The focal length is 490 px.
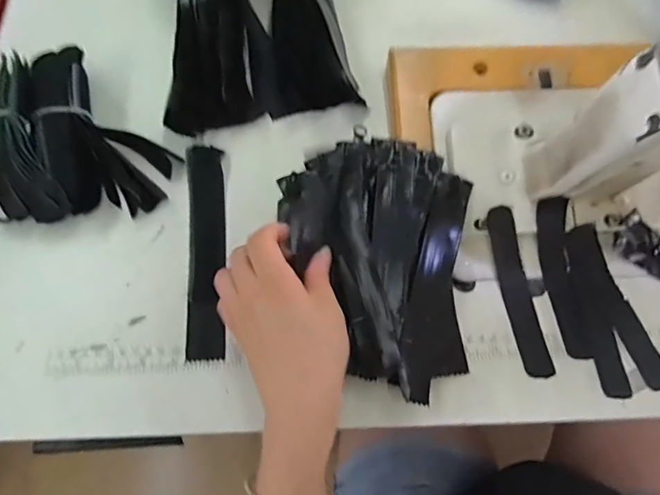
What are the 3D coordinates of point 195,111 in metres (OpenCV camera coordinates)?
(-0.123, -0.125, 0.448)

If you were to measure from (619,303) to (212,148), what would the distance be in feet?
1.254

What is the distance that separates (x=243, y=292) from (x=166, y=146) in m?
0.179

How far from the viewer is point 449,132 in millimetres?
442

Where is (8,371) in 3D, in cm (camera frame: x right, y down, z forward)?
(-25.2, 9.7, 38.4)

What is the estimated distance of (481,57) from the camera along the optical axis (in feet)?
1.512

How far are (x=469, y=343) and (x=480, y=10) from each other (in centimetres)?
37.4

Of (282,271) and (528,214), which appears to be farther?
(528,214)

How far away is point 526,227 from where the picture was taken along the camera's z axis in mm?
413

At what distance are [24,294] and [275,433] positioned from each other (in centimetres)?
25.6

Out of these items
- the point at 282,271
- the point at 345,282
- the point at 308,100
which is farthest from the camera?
the point at 308,100

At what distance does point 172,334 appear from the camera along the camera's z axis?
0.397 meters

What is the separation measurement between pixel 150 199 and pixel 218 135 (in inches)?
3.38

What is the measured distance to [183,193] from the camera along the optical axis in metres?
0.441

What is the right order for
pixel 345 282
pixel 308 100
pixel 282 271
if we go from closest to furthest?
pixel 282 271 → pixel 345 282 → pixel 308 100

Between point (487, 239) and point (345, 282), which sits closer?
point (345, 282)

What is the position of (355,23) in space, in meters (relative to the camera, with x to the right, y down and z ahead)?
(0.027, -0.239, 0.520)

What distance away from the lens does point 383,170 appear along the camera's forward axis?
39.7 cm

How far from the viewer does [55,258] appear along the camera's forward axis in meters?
0.419

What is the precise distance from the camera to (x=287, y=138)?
468 mm

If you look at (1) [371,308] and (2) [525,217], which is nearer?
(1) [371,308]

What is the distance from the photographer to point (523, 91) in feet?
1.500
